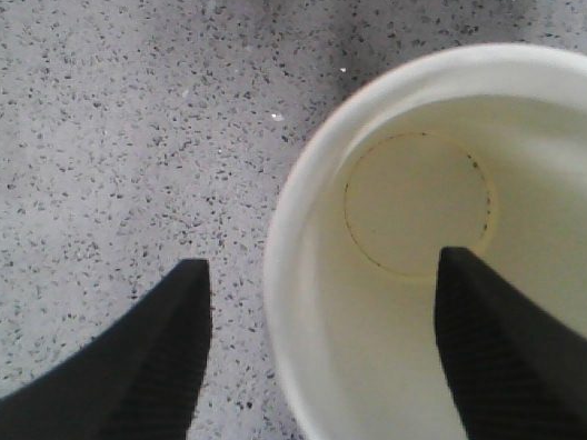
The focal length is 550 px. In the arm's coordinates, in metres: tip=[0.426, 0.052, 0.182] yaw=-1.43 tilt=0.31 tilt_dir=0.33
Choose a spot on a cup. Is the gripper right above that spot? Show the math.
Cup: at (531, 157)
Going straight down, the gripper lands at: (326, 254)
Error right in the image ≈ 0.060 m
Error up in the image ≈ 0.026 m
Image right, in the arm's axes = (cos(yaw), sin(yaw)) = (cos(-1.43), sin(-1.43)) = (0.140, -0.990)
Image up, in the arm's axes = (-sin(yaw), cos(yaw)) = (0.990, 0.140)
Move = error right * image right + error up * image up = 0.060 * (0.140, -0.990) + 0.026 * (0.990, 0.140) = (0.034, -0.056) m
Goal = tip + move = (0.426, 0.052) + (0.034, -0.056) = (0.460, -0.004) m
Length of the move = sqrt(0.034^2 + (-0.056)^2) = 0.066 m
Lined up (within 0.02 m)? 0.066 >= 0.02, so no
